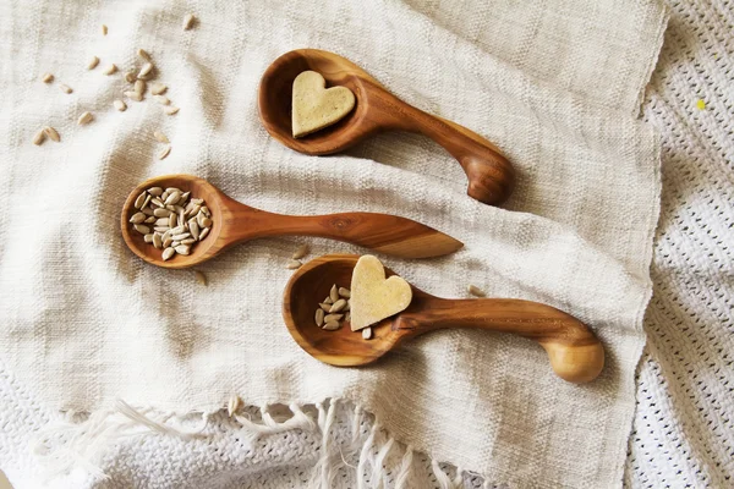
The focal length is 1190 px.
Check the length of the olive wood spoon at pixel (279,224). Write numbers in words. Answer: two hundred eleven millimetres
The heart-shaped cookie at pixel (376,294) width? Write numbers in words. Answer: forty-one millimetres
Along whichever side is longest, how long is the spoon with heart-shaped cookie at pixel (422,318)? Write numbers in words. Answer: one hundred ninety-six millimetres
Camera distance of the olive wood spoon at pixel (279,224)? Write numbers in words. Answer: seven hundred thirty-three millimetres
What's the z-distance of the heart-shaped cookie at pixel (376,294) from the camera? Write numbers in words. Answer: seven hundred twenty-three millimetres
